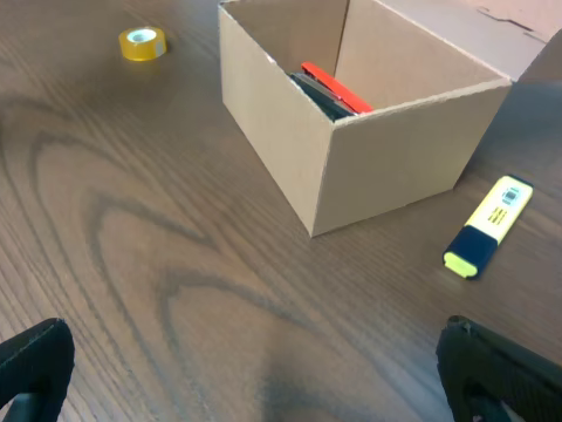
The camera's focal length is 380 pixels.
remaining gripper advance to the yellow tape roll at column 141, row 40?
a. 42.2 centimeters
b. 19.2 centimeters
a
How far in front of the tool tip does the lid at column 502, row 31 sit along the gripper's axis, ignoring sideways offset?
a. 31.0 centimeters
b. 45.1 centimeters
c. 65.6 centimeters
a
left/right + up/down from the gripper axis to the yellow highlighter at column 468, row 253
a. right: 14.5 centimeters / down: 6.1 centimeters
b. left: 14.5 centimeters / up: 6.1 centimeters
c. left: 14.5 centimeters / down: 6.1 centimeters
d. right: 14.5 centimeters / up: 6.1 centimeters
a
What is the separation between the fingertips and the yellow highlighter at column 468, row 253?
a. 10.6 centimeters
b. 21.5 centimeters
b
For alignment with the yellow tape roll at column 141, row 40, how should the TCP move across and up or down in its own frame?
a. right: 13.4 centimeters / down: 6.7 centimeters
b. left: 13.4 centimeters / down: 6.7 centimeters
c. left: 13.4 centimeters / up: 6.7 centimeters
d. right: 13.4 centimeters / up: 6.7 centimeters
c
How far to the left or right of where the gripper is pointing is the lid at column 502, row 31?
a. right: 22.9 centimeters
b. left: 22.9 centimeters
a
